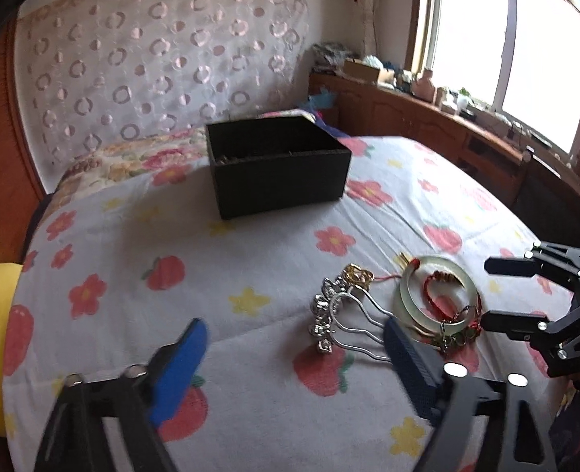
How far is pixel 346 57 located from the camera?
169.1 cm

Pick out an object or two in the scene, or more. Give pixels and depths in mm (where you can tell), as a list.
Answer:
- silver hair comb (328,314): 149 mm
- black box (276,169): 205 mm
- red cord bracelet (426,292)
- pale green bangle (441,259)

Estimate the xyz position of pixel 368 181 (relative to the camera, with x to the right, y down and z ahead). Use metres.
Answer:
(0.098, -0.069, 0.294)

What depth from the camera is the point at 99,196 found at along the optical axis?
0.838ft

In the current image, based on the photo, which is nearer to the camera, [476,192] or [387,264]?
[387,264]

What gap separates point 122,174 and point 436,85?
189.0 cm

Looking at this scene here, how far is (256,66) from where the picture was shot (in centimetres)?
167.2

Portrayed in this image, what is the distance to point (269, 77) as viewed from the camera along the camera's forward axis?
177.4 centimetres

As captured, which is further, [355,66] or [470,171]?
[355,66]

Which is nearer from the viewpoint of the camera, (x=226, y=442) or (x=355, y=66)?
(x=226, y=442)

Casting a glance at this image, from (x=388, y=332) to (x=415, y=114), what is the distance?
1563 millimetres

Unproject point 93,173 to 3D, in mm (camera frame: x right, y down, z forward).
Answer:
(-845, -288, 792)

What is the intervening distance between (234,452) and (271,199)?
19.9 cm

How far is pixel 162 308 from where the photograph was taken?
0.15 m

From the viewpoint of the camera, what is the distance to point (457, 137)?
1.04 metres

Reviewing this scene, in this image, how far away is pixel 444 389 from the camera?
0.185ft

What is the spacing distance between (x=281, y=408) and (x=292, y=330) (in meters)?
0.05

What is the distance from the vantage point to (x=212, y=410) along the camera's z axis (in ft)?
0.35
